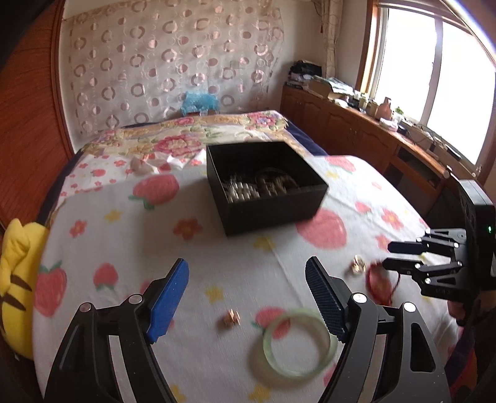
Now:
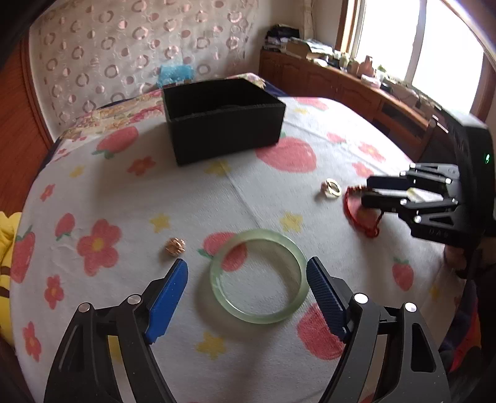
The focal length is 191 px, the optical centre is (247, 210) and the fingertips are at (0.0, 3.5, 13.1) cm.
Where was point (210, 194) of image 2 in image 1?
[259, 270]
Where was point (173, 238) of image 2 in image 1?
[229, 311]
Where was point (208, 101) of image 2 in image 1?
[250, 163]
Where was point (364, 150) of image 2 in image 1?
[385, 219]
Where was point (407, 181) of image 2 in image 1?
[421, 246]
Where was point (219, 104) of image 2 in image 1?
[261, 166]
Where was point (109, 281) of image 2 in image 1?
[165, 343]
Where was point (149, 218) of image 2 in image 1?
[203, 289]
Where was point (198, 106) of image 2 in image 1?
[240, 164]
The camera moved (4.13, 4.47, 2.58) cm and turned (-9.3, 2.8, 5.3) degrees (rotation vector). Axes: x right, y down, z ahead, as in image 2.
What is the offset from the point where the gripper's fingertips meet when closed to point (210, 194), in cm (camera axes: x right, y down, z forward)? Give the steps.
In image 1: (259, 270)
Lens distortion: small
Without the rotation = (259, 270) rotated by (9.3, -2.8, -5.3) degrees = (253, 236)
Shift in x = 253 - 210 = 43 px
Pixels from centre = 253 - 247 = 6 px
Depth = (focal length × move right - pixels from centre × move ahead) / shift = (191 × 4.13 - 6 × 2.58) / 43 = (788.83 - 15.48) / 43 = 773.35 / 43 = 18.0 cm
Right of the camera = (x - centre x) × depth / focal length = (210 - 247) × 18.0 / 191 = -3.5 cm
Down from the camera = (y - centre y) × depth / focal length = (194 - 210) × 18.0 / 191 = -1.5 cm
From the fingertips = (right, down, depth) - fingertips = (-3.5, -1.5, 18.0) - (0.0, 3.5, 13.1) = (-3.5, -5.0, 4.9) cm
Is that point where the fingertips would close? no
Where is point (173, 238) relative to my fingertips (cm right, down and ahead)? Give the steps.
In image 1: (229, 311)
Lens distortion: large, but it mostly cancels out here
Without the rotation = (229, 311) rotated by (9.3, -2.8, -5.3) degrees = (229, 276)
Shift in x = 229 - 173 = 56 px
Pixels from centre = 229 - 247 = -18 px
Depth = (focal length × move right - pixels from centre × move ahead) / shift = (191 × 4.13 - (-18) × 2.58) / 56 = (788.83 - (-46.44)) / 56 = 835.27 / 56 = 14.9 cm
Right of the camera ≈ -6.1 cm
Down from the camera ≈ 2.3 cm
From the fingertips = (right, down, depth) - fingertips = (-6.1, 2.3, 14.9) - (0.0, 3.5, 13.1) = (-6.1, -1.2, 1.8) cm
Is that point where the fingertips would close? no
